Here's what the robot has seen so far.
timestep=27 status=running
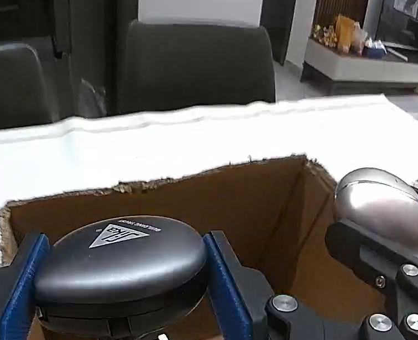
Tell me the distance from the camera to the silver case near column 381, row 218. 13.6 centimeters
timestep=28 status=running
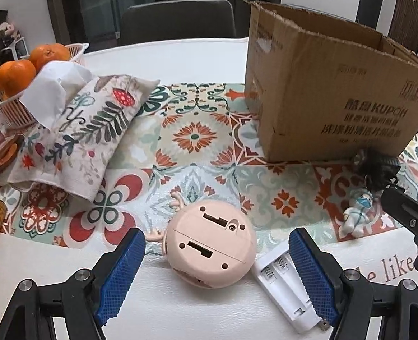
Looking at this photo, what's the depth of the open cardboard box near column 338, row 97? 16.8 centimeters
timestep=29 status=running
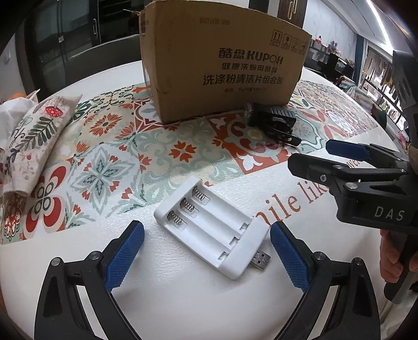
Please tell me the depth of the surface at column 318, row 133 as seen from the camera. 21.3 centimeters
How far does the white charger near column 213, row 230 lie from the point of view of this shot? 11.2 centimeters
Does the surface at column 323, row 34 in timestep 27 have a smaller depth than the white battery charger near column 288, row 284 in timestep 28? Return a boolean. false
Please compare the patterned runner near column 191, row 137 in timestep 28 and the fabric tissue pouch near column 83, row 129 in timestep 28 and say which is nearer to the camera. the fabric tissue pouch
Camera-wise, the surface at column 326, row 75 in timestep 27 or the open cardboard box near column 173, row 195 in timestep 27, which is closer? the open cardboard box near column 173, row 195 in timestep 27
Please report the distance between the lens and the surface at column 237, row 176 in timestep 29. 14.9 centimeters
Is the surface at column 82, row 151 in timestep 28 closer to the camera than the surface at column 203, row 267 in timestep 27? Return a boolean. false
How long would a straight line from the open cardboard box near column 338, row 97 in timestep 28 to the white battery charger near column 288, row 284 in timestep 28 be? 16.8 centimeters
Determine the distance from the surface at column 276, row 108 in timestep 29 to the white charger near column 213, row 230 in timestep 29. 17.0 centimeters
